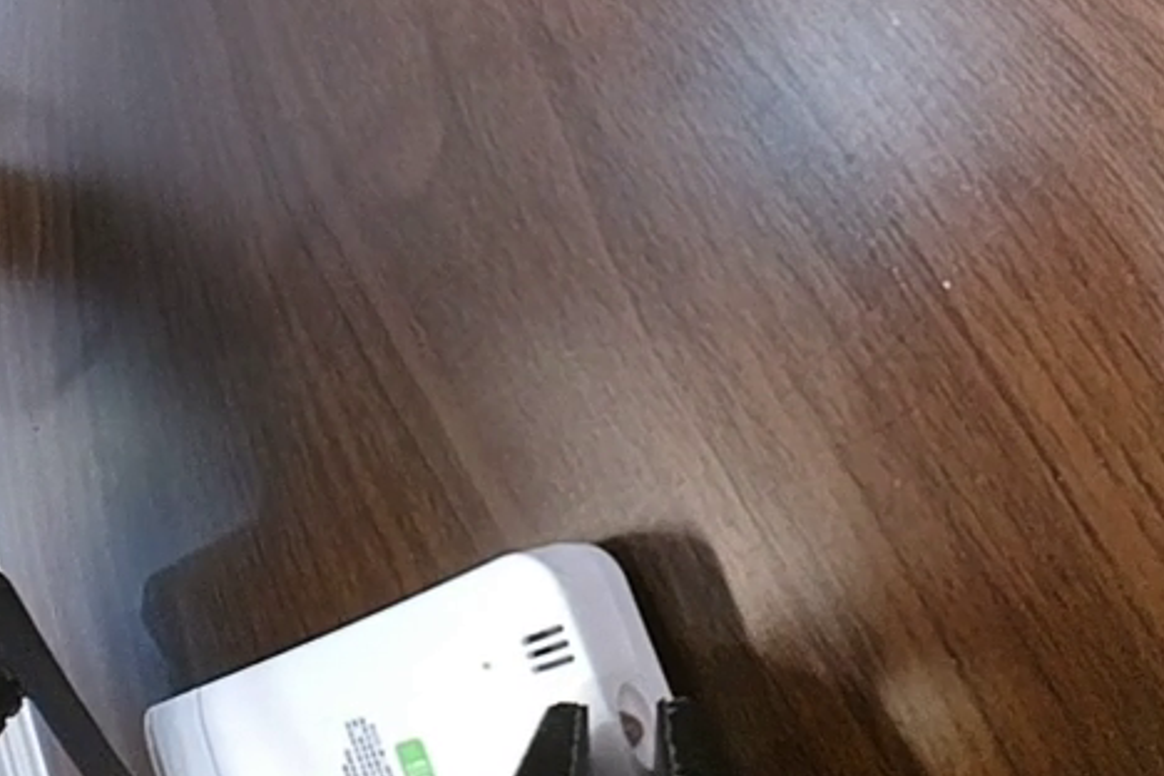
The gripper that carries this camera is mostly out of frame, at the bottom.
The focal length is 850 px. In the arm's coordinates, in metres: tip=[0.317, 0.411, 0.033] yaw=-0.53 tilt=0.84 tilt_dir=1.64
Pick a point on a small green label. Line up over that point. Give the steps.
Small green label: at (411, 752)
Spot straight below the gripper: (634, 735)
Gap right in the picture ≈ -0.037 m
Gap up in the picture ≈ -0.009 m
Picture right, in the arm's axes = (cos(yaw), sin(yaw)) = (cos(-0.53), sin(-0.53)) = (0.863, -0.506)
Picture up, in the arm's axes = (-sin(yaw), cos(yaw)) = (0.506, 0.863)
Move = gap right * picture right + gap up * picture up = -0.037 * (0.863, -0.506) + (-0.009) * (0.506, 0.863) = (-0.036, 0.011) m
Goal = tip + move = (0.317, 0.411) + (-0.036, 0.011) = (0.281, 0.422) m
Length of the move = sqrt((-0.036)^2 + 0.011^2) = 0.038 m
Lined up before moving (within 0.02 m)? 0.038 >= 0.02, so no
